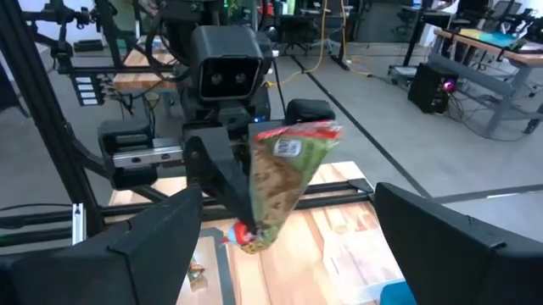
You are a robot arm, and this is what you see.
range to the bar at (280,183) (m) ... 0.13
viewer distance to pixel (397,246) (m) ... 0.09
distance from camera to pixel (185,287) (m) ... 0.57
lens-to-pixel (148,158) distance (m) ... 0.20
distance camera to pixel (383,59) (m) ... 4.98
